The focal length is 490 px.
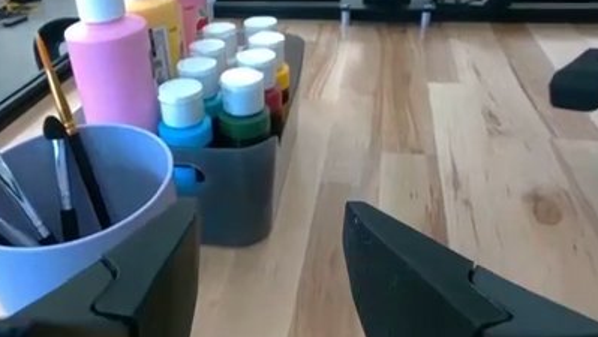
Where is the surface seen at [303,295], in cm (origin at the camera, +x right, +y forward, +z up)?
(0.2, 29.0, -7.4)

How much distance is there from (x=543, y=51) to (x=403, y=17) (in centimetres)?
18.4

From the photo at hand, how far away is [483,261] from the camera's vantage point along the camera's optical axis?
1.035 ft

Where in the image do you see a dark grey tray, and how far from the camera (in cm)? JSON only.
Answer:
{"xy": [237, 193], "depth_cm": 29.3}

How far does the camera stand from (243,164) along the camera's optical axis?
0.281m

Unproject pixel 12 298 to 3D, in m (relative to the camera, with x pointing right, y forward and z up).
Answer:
(-0.091, 0.145, -0.042)

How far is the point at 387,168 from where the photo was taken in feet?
1.308

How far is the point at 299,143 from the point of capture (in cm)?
42.9

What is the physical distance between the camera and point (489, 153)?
1.363ft

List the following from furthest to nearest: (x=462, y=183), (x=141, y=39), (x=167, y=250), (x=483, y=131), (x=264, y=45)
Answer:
(x=483, y=131)
(x=462, y=183)
(x=264, y=45)
(x=141, y=39)
(x=167, y=250)

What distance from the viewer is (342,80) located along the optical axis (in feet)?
1.778

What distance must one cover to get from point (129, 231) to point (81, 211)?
6.8 cm

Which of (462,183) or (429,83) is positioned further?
(429,83)

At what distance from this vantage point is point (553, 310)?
66 millimetres

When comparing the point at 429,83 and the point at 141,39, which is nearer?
the point at 141,39

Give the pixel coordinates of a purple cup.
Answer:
[68, 265]

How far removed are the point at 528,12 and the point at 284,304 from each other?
0.584 meters

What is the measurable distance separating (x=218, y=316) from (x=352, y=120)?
24.7 centimetres

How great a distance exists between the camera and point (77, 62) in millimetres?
271
